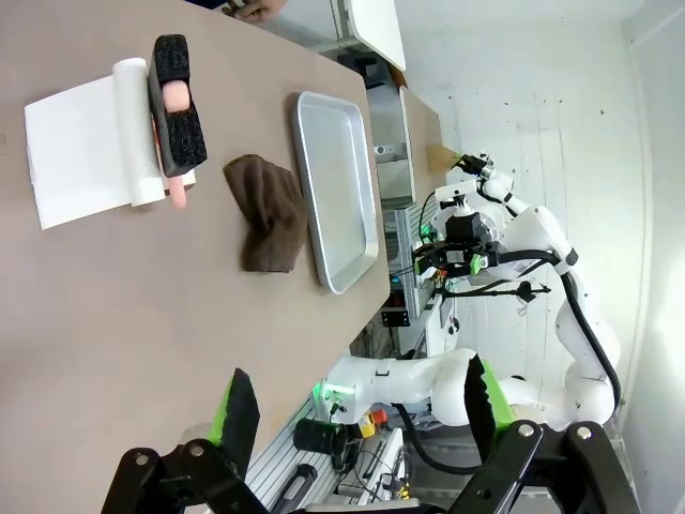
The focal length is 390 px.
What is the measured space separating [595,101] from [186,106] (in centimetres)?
414.0

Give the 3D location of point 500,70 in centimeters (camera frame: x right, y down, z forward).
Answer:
(153.3, -211.1, 335.9)

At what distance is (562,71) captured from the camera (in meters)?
3.10

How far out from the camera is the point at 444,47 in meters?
3.52

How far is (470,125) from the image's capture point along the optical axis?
11.937 ft

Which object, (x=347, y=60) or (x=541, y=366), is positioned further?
(x=541, y=366)

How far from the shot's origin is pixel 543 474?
93 mm

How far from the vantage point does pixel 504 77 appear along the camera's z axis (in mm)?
3366

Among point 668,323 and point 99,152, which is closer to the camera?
point 99,152

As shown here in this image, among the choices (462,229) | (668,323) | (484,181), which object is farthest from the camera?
(668,323)

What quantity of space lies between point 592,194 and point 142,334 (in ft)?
13.21

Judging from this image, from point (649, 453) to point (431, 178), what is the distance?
3365mm

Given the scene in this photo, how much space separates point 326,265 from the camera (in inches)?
26.29

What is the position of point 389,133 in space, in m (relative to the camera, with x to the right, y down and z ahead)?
(0.406, -1.500, 3.833)

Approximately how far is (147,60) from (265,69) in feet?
0.80

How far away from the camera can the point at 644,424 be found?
2892mm

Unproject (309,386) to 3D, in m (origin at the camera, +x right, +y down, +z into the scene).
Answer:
(-0.069, 0.186, 0.639)

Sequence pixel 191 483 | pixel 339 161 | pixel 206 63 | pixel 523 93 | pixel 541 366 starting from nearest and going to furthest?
pixel 191 483
pixel 206 63
pixel 339 161
pixel 523 93
pixel 541 366

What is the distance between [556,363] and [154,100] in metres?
4.48

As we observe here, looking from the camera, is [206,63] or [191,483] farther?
[206,63]

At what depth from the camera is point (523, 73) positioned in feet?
10.72

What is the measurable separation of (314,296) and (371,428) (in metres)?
0.61

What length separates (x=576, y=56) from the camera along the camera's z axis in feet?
9.77
